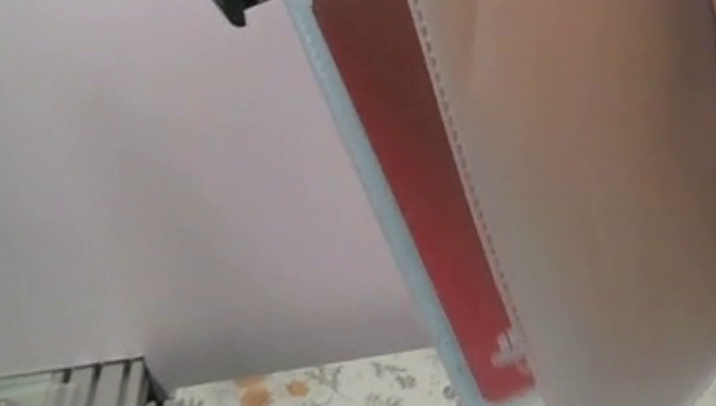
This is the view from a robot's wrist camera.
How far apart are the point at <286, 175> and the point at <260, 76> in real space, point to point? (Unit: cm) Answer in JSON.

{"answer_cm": 9.7}

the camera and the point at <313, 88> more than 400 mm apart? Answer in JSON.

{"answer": true}

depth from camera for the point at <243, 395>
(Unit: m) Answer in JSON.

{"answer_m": 0.778}

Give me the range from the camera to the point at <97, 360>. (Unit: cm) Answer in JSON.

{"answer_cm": 83.0}

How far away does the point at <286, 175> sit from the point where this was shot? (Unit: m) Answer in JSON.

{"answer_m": 0.754}

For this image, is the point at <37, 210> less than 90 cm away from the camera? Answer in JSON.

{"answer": true}

